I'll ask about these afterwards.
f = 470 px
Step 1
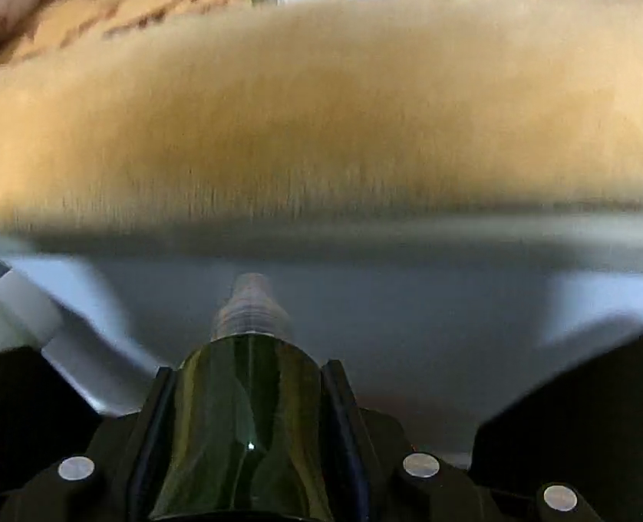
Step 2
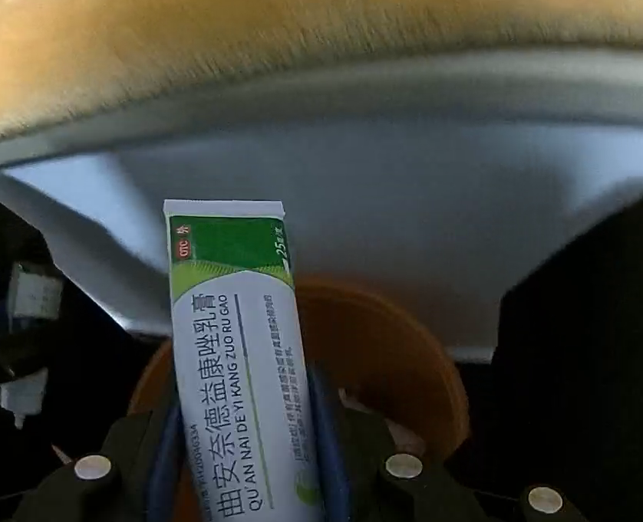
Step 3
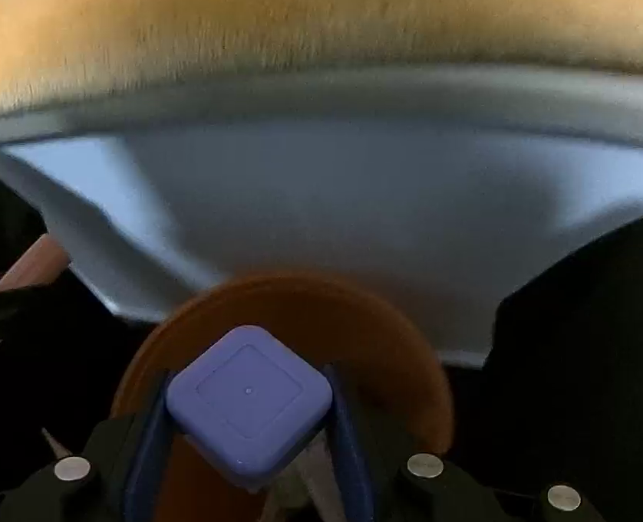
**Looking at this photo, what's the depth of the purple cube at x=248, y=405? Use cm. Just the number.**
9.9

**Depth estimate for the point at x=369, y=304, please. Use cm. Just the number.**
33.3

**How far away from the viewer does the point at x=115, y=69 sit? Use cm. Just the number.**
18.8

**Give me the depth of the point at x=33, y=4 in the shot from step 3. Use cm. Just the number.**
18.9

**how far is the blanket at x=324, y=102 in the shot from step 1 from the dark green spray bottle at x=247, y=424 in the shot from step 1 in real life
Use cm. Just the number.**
12.6

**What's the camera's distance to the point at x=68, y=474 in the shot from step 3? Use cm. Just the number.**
6.8

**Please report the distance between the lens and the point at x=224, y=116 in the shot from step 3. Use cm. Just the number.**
21.5

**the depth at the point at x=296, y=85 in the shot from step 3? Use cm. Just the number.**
18.9

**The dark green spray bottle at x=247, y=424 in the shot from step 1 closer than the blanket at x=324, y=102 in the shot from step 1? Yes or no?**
Yes.

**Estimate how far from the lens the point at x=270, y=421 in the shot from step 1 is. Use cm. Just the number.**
8.4

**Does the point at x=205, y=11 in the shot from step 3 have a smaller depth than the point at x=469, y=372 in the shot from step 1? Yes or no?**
Yes.

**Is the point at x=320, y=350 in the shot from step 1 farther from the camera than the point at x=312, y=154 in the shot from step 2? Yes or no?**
Yes.

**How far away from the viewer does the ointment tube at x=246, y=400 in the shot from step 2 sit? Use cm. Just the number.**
10.3

